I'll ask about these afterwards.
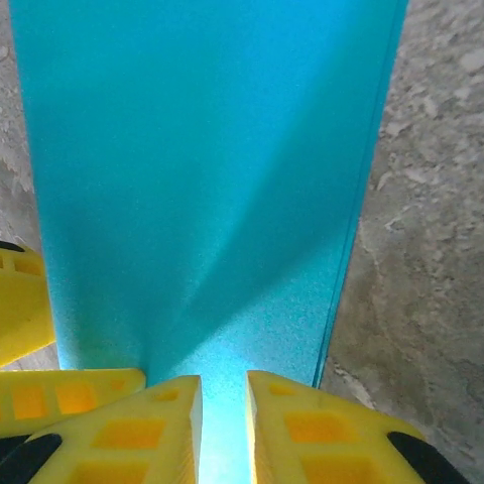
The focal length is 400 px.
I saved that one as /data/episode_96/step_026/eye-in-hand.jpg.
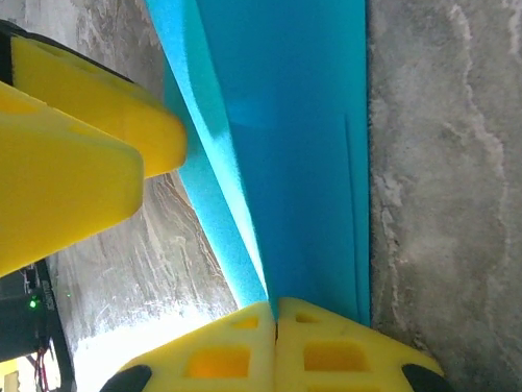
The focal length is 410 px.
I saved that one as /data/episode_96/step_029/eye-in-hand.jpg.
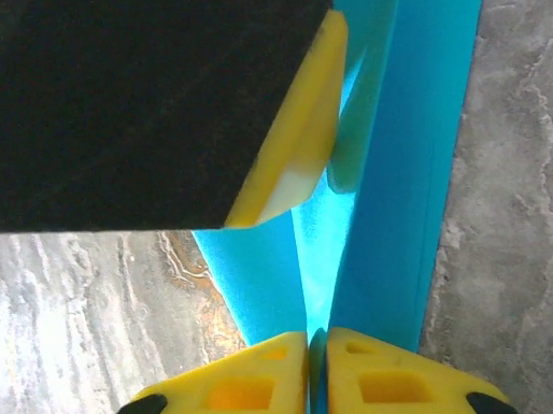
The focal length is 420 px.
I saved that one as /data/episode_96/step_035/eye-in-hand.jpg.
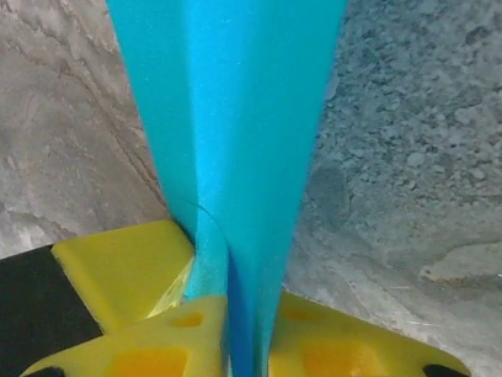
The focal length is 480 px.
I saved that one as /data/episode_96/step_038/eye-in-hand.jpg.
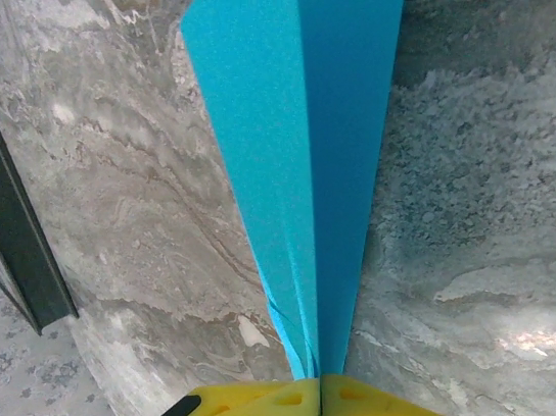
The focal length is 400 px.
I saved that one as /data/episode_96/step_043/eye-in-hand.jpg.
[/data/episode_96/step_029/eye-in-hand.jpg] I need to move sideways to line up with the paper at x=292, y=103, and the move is 3 millimeters to the right.
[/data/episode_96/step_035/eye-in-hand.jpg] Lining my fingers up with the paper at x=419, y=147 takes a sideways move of 24 millimeters to the right.
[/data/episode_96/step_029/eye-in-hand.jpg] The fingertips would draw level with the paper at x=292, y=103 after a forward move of 13 millimeters.
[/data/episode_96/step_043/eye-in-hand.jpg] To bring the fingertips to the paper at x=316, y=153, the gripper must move 1 millimeter to the left, 49 millimeters up and 35 millimeters forward.
